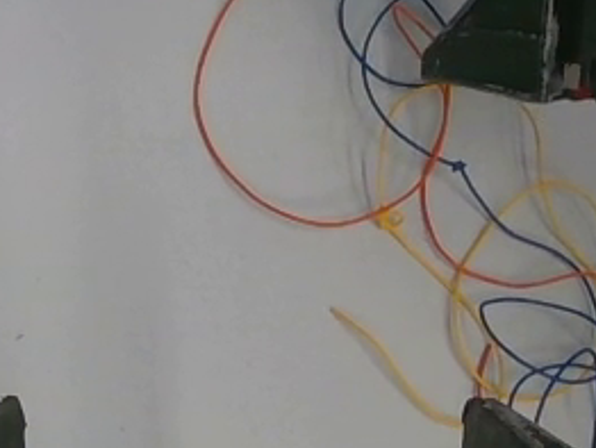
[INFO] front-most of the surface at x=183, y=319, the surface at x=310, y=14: The surface at x=183, y=319
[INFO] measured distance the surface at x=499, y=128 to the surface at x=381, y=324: 4.9 in
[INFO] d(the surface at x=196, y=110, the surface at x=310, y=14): 3.1 in
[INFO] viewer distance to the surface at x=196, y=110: 16.0 in
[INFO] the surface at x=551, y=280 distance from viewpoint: 17.1 in
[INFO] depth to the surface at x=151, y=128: 15.6 in
